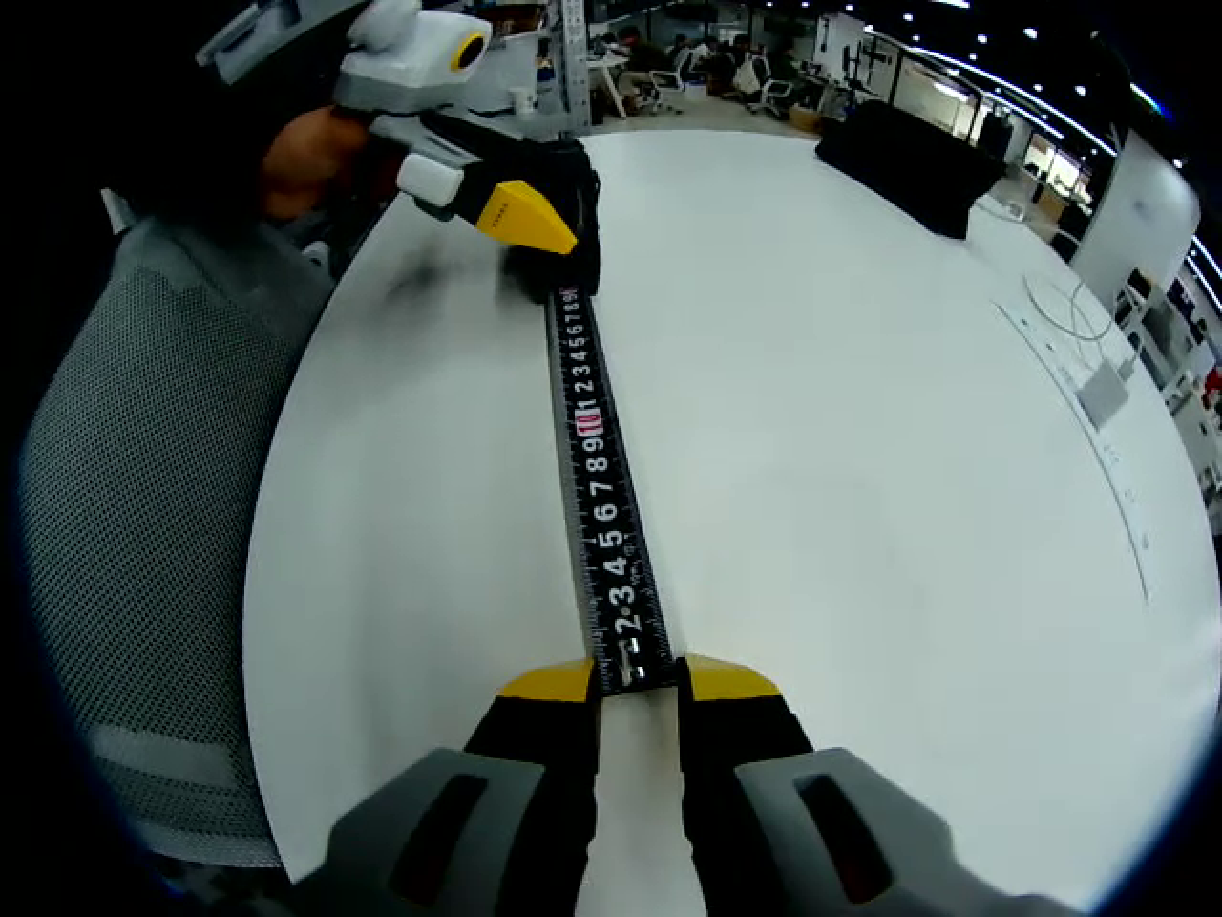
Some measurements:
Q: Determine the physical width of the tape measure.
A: That'd be about 24 millimetres.
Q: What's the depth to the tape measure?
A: Close to 116 millimetres.
